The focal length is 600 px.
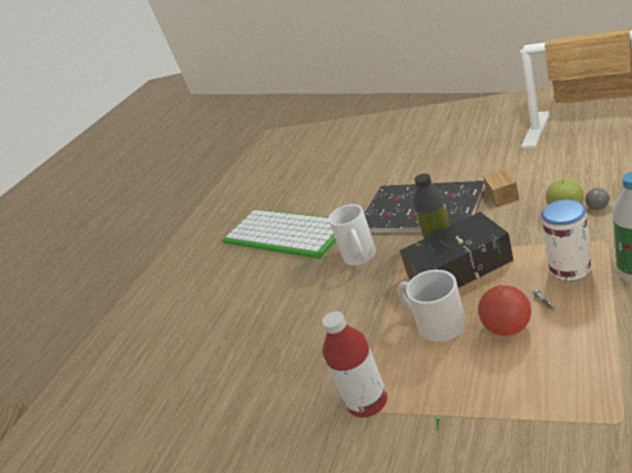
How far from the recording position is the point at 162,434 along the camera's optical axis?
100.2 centimetres

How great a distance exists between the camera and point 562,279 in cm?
98.4

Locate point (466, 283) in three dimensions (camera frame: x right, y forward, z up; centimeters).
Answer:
(26.4, 105.7, -8.3)

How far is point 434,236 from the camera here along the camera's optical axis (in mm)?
1096

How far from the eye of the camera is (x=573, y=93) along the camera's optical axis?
4.354 ft

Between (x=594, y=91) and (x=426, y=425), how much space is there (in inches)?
34.24

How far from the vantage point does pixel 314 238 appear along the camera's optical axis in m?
1.32

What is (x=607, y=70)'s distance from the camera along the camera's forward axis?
1238 millimetres

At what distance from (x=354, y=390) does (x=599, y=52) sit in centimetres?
87.3

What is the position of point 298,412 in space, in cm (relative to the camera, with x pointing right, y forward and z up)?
(-2.7, 94.5, -27.8)

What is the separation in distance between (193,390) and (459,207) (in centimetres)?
63.2

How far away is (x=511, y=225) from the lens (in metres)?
1.16

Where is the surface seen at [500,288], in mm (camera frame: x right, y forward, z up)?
(278, 903, -79)

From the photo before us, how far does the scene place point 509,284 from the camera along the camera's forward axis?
102.5 centimetres

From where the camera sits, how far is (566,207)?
3.101 feet

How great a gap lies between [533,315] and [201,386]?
0.58m
